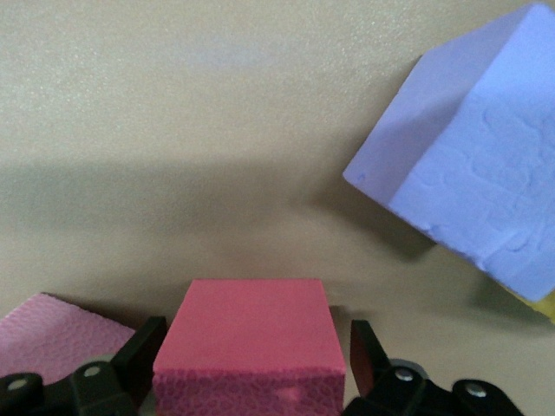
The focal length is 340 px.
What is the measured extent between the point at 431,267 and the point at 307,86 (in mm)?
102

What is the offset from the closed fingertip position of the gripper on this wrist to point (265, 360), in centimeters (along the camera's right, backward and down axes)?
(0.6, 5.9, -1.5)

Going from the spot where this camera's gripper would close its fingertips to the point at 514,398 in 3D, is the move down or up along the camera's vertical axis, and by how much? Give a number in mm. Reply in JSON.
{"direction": "down", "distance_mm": 40}

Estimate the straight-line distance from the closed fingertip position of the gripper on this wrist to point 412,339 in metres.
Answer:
0.078

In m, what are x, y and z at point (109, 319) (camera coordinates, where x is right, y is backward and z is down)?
(-0.083, -0.162, 0.052)

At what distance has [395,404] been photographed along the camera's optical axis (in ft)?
0.296

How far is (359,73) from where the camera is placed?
0.136 meters

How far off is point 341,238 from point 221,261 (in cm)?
5.6

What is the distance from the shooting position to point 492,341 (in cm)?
17.2

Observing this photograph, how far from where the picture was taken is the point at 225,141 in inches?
5.60

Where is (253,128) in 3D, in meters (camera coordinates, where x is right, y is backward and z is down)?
(-0.011, -0.141, -0.035)

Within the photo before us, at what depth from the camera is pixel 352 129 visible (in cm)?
14.2

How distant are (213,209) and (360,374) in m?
0.092

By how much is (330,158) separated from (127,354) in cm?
10.9

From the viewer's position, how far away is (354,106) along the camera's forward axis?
0.140 metres

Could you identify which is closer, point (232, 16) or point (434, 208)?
point (434, 208)

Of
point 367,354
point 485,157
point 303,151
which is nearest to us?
point 485,157

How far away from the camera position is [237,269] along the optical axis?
0.158m

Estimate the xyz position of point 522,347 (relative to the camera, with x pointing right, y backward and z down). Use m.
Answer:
(0.126, -0.174, 0.071)

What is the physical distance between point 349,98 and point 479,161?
0.217 feet

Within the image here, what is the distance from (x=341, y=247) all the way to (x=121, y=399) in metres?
0.103

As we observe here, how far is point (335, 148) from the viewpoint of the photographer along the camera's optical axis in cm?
14.4

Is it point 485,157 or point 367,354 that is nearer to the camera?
point 485,157

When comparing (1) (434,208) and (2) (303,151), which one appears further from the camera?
(2) (303,151)

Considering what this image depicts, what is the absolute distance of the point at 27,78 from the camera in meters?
0.133

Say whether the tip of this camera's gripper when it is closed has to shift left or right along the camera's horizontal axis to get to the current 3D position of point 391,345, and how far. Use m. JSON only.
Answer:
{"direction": "right", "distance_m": 0.067}

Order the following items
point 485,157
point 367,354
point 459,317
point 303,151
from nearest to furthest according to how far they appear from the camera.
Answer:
point 485,157
point 367,354
point 303,151
point 459,317
